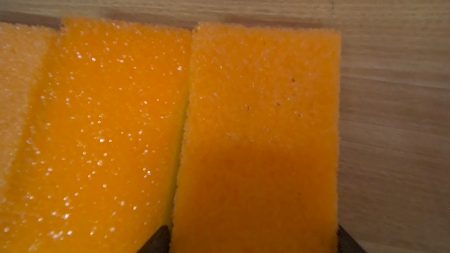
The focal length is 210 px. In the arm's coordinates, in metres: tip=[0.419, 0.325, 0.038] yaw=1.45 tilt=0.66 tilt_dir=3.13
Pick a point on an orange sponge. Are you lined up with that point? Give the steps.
Orange sponge: pixel (255, 241)
Spot straight below the gripper: (244, 236)
Gap right in the picture ~ 0.005 m
Gap up in the picture ~ 0.002 m
Picture right, in the arm's axes = (cos(yaw), sin(yaw)) = (cos(1.45), sin(1.45)) = (0.121, 0.993)
Picture up, in the arm's axes = (-sin(yaw), cos(yaw)) = (-0.993, 0.121)
Move = gap right * picture right + gap up * picture up = 0.005 * (0.121, 0.993) + 0.002 * (-0.993, 0.121) = (-0.001, 0.005) m
New position = tip + move = (0.419, 0.325) + (-0.001, 0.005) = (0.418, 0.330) m
Length of the move = sqrt((-0.001)**2 + 0.005**2) = 0.005 m
Lined up (within 0.02 m)? 0.005 < 0.02, so yes
